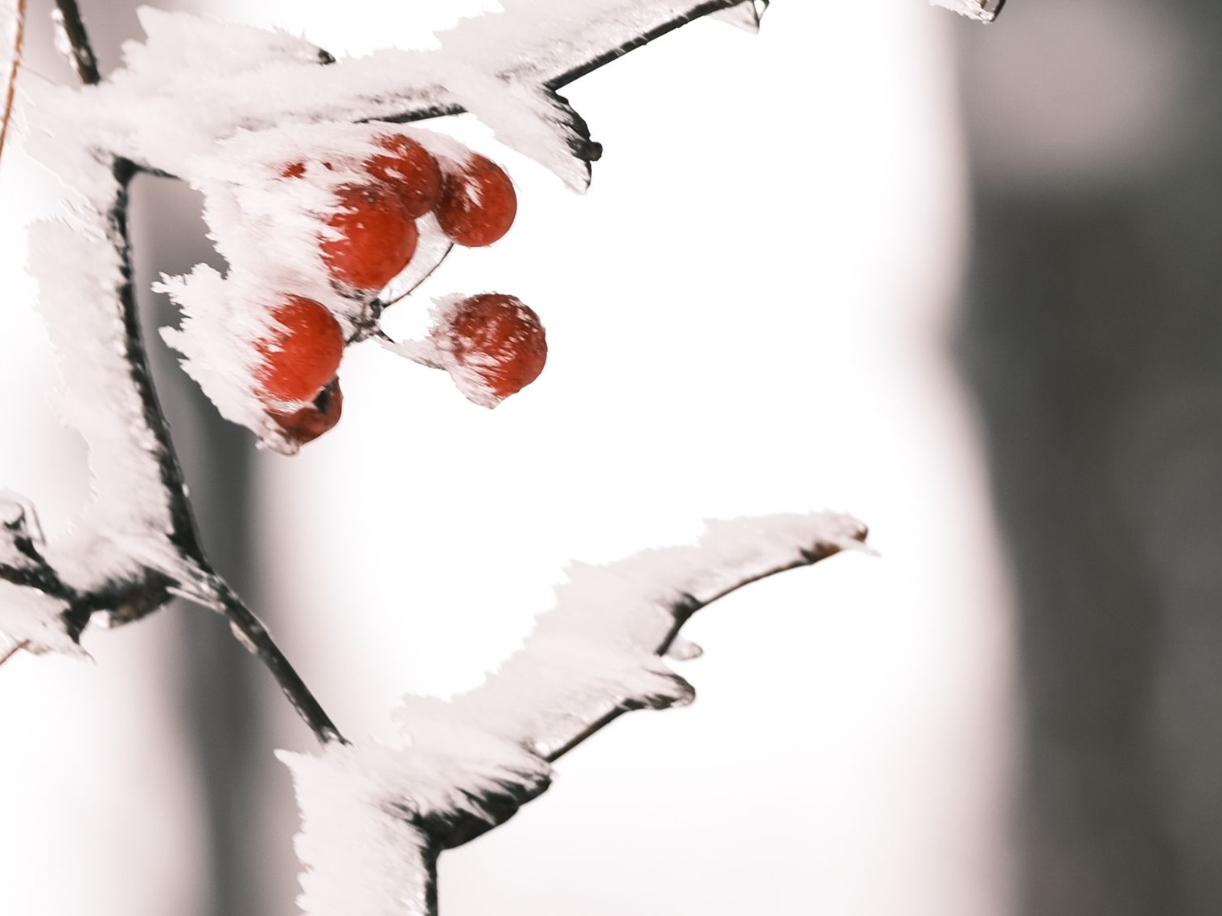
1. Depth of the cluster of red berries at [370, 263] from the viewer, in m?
Somewhere near 0.151m.
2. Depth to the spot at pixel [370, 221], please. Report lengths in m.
0.151m from the camera.
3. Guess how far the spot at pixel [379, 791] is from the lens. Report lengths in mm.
Approximately 155mm.
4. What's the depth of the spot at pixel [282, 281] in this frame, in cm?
Close to 15.0cm.
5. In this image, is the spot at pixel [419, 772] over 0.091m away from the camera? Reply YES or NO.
YES.
